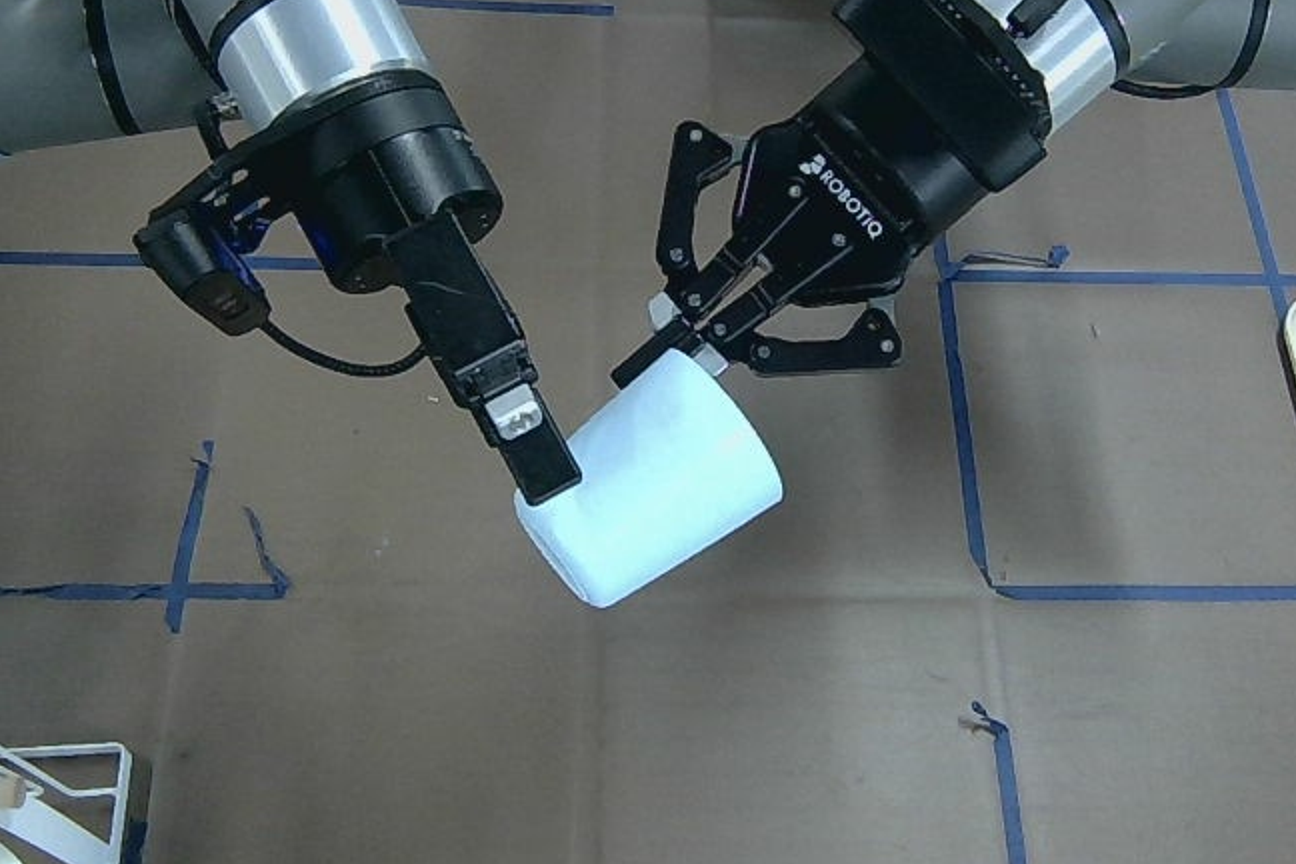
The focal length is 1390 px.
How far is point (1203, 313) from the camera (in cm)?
98.0
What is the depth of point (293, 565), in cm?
85.6
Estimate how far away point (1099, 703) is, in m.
0.83
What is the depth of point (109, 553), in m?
0.85
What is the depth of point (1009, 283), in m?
0.99
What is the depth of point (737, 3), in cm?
110.5
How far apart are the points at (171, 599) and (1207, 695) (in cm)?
62.5
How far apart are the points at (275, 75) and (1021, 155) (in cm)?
27.8
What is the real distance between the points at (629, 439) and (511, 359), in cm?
6.7
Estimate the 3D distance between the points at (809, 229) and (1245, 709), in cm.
47.8
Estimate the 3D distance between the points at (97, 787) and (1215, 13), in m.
0.71
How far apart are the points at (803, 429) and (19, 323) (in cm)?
52.9
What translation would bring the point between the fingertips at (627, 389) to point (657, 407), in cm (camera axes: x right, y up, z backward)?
1.3, -0.7, 2.8
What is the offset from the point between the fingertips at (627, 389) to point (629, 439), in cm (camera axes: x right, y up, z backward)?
0.3, -1.9, 3.3
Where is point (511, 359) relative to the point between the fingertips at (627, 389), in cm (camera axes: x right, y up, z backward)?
-3.5, 1.0, 8.1
